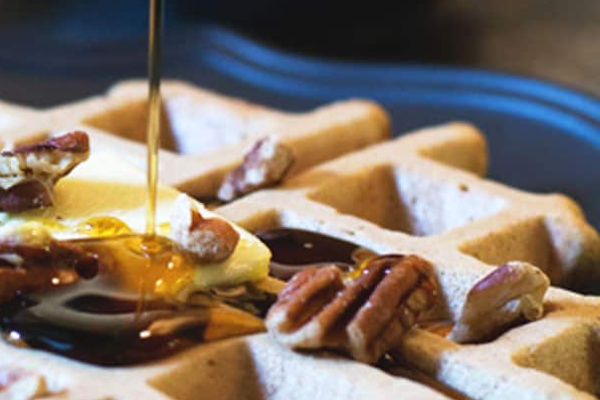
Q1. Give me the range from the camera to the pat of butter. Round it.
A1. 41 cm

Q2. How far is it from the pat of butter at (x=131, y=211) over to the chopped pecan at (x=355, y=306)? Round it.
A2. 4 cm

